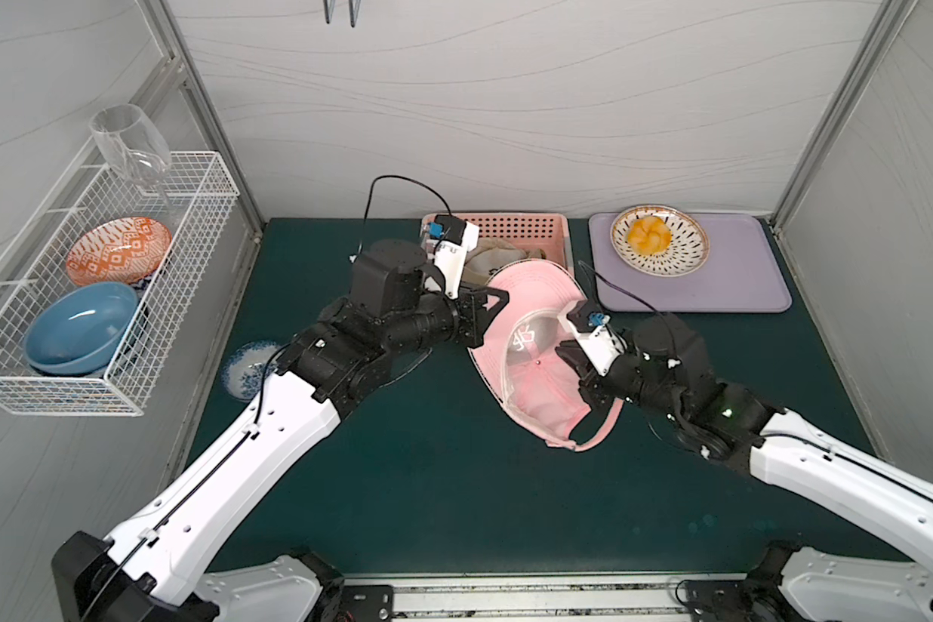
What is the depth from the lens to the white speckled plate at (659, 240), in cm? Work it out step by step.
Edges: (611, 240), (707, 240)
Real span ≈ 20.1 cm
Apparent span = 707 − 611 = 96 px
Focal length ≈ 550 px
Distance = focal length × real span / apparent span = 550 × 20.1 / 96 = 115.2 cm
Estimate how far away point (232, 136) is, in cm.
108.4
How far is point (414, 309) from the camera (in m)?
0.557
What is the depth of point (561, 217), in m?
1.137
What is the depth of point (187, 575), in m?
0.411
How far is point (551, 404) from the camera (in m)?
0.834
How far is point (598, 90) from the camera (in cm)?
101.1
